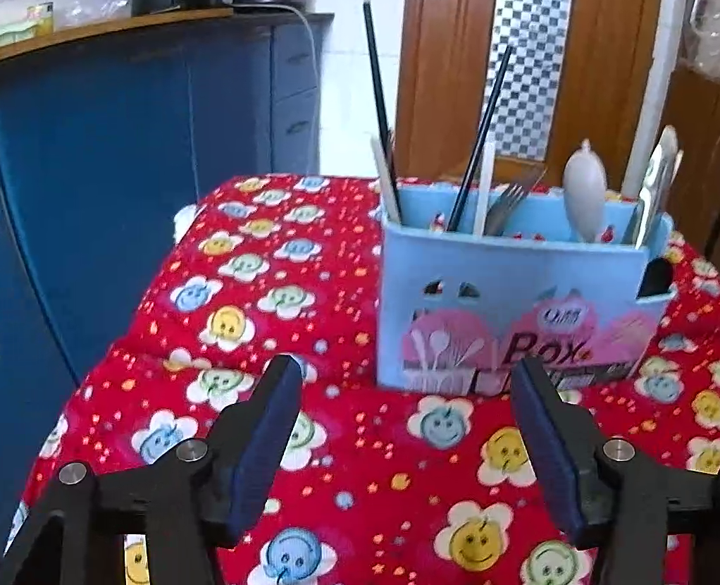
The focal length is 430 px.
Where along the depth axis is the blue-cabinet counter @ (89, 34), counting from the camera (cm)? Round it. 47
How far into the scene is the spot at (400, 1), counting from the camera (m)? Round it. 1.22
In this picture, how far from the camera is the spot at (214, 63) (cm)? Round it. 83
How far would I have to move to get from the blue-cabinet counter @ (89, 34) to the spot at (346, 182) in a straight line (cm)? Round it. 46
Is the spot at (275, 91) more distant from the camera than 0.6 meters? yes
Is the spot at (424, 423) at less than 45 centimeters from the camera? yes
